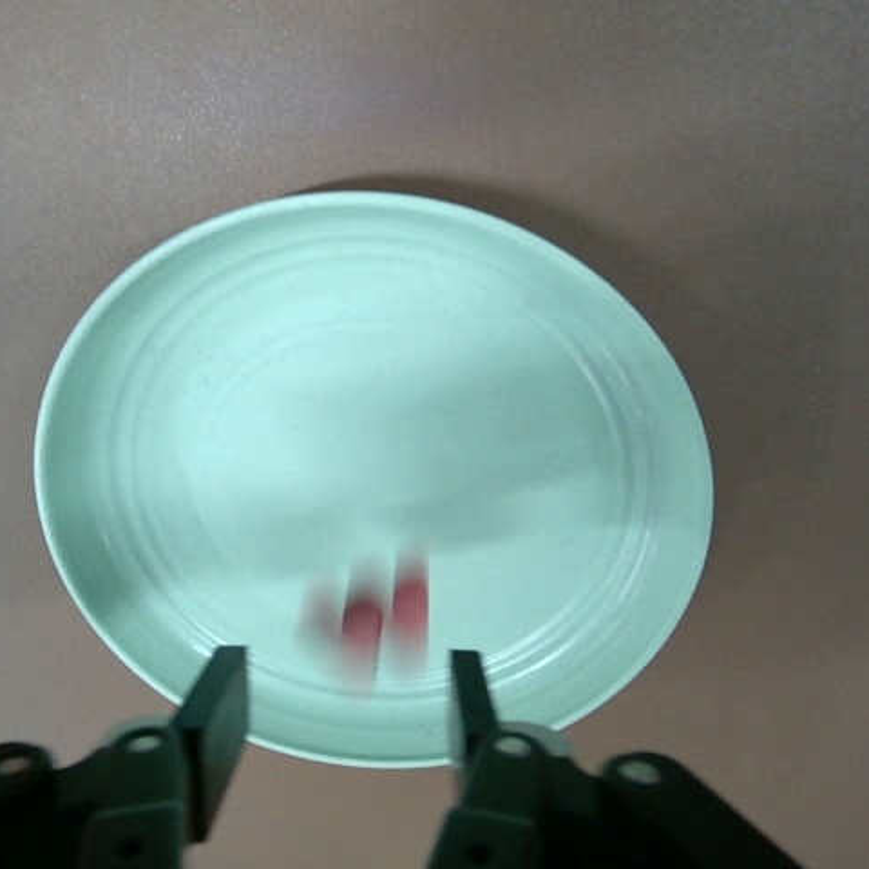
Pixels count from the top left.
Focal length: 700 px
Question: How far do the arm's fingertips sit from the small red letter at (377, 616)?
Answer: About 81 millimeters

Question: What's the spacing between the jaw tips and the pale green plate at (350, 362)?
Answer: About 95 millimeters

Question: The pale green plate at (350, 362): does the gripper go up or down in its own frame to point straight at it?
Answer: Up

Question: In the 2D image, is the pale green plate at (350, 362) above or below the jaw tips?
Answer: Above

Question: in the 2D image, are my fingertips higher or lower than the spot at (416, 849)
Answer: Higher

